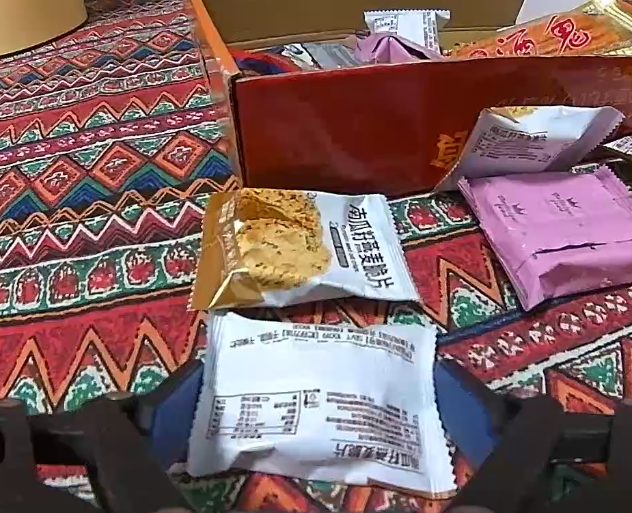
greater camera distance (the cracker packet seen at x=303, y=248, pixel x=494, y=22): Pixel x=494, y=22.
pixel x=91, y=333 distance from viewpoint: 18 centimetres.
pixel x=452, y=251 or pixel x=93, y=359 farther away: Pixel x=452, y=251.
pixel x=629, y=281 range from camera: 19 centimetres.
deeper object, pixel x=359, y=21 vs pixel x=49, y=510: Pixel x=359, y=21.
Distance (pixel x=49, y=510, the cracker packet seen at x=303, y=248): 14 centimetres.
